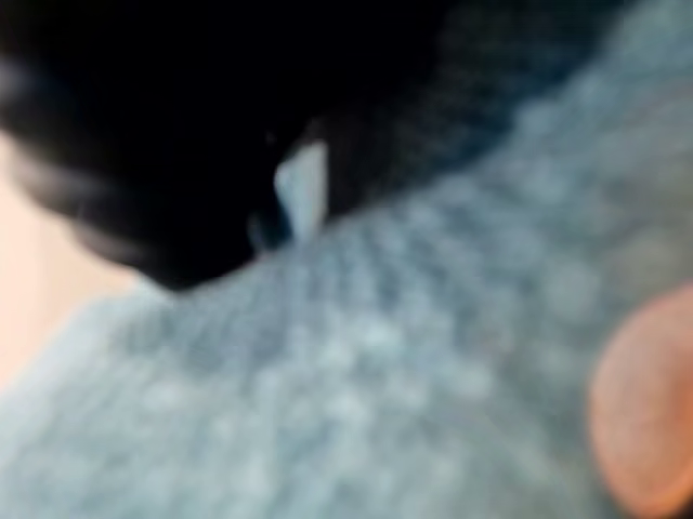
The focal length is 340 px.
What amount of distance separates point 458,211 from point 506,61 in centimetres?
2.5

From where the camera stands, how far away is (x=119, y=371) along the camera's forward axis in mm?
52

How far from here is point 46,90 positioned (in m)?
0.042

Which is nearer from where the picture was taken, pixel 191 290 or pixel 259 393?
pixel 259 393

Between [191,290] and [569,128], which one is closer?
[569,128]

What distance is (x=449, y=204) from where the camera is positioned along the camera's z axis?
0.164 feet

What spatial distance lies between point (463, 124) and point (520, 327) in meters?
0.033

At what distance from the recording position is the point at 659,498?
0.030 meters

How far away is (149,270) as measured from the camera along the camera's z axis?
6.3cm

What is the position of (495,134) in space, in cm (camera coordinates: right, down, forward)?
(2.5, -2.1, 5.1)

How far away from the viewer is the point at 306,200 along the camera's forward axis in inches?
2.91

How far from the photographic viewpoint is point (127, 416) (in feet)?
0.153

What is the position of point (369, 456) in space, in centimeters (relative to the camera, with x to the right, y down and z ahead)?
(0.4, 1.8, 3.5)

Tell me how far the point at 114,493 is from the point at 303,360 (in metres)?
0.026

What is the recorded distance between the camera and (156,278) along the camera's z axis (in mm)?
65

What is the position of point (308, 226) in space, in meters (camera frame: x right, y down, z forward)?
(-0.005, -0.011, 0.073)

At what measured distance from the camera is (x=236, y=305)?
5.4 cm

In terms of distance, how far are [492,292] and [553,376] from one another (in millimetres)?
11
